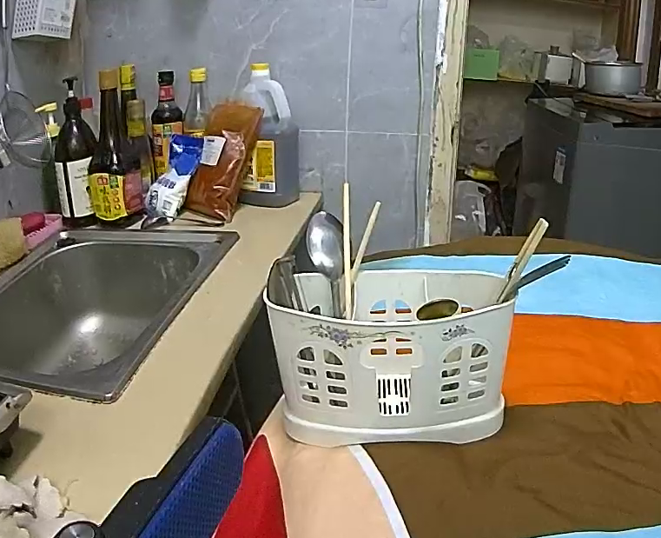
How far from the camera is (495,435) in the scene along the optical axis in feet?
1.36

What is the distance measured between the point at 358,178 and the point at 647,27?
63.01 inches

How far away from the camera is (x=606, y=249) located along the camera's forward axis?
708mm

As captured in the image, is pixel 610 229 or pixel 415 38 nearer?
pixel 415 38

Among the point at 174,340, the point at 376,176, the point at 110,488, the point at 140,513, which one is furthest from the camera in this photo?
the point at 376,176

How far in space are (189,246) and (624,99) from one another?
132.2cm

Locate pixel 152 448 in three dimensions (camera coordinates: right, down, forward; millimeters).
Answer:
(-155, 146, 415)

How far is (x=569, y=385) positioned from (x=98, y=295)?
75.0 cm

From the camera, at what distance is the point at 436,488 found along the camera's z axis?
14.31 inches

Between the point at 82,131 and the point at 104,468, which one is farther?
the point at 82,131

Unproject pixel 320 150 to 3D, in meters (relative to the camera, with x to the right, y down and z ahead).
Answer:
(-0.023, -0.222, 1.004)

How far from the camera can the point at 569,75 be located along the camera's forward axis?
1.91m

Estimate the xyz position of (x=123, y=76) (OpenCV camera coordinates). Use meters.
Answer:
(-0.419, -0.360, 0.941)

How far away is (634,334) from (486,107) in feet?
5.70

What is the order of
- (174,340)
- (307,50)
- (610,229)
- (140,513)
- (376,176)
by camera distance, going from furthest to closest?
(610,229), (376,176), (307,50), (174,340), (140,513)

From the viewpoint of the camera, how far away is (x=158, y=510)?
0.277 ft

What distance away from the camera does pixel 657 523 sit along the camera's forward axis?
0.958 ft

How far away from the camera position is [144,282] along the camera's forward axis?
852mm

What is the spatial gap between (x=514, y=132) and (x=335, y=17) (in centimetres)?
138.3

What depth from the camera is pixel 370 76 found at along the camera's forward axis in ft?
3.05

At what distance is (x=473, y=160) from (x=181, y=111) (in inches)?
55.43

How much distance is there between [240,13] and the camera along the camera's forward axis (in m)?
0.92
